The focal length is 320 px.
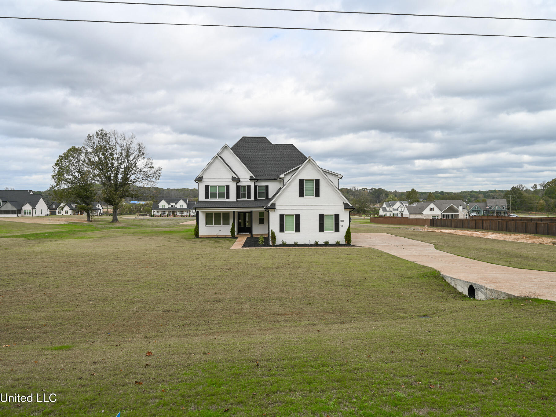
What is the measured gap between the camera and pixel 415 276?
556 inches

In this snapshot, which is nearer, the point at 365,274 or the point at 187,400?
the point at 187,400

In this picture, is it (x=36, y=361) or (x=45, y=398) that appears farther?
(x=36, y=361)

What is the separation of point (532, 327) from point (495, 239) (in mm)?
30718

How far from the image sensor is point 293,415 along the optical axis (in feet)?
13.3

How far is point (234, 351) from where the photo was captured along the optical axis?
6.25 m

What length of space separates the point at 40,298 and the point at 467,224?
164ft

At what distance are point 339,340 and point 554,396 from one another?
3475 mm

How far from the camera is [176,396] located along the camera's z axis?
4.51 m

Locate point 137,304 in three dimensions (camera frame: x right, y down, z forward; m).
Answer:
(-4.52, 3.09, 10.49)

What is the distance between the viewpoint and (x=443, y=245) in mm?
25682

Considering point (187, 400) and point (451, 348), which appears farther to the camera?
point (451, 348)

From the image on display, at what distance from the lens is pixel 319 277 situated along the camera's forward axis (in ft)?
46.6

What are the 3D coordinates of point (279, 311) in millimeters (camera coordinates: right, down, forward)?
(46, 3153, 9874)

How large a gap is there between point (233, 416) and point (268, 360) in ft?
5.39

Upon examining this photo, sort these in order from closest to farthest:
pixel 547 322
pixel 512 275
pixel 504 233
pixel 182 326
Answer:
pixel 547 322, pixel 182 326, pixel 512 275, pixel 504 233

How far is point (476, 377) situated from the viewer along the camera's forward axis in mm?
4824

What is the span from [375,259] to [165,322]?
13.1 metres

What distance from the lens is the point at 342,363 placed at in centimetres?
548

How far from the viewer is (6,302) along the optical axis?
10.6 metres

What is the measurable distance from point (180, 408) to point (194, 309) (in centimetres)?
600

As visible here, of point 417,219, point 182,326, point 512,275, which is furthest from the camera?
point 417,219

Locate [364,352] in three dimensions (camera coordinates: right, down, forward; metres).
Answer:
(1.60, 2.66, 5.95)
